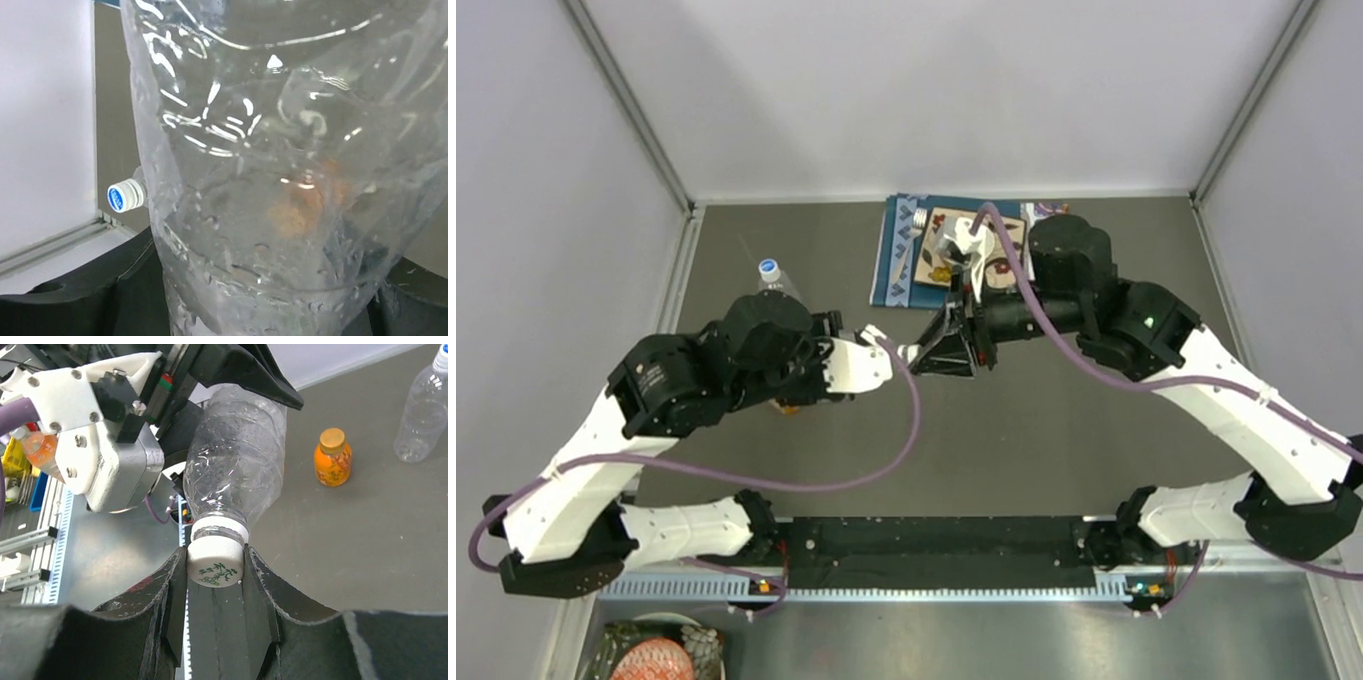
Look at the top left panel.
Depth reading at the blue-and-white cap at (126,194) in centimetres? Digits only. 38.8
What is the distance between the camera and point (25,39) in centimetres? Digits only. 63.6
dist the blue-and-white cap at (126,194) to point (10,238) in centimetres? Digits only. 48.2
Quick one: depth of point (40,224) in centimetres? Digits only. 78.1
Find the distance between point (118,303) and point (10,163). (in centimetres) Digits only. 71.3
